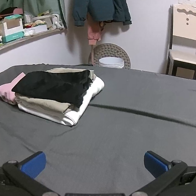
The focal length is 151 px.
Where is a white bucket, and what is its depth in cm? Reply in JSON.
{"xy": [111, 62], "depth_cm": 134.2}
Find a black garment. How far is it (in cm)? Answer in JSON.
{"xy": [54, 86], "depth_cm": 37.4}
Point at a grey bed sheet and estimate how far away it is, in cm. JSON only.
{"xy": [133, 118], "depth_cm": 35.5}
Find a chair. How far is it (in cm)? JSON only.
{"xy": [189, 57], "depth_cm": 108.9}
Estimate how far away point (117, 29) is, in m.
1.45
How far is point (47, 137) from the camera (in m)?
0.32
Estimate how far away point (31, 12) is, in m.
1.10
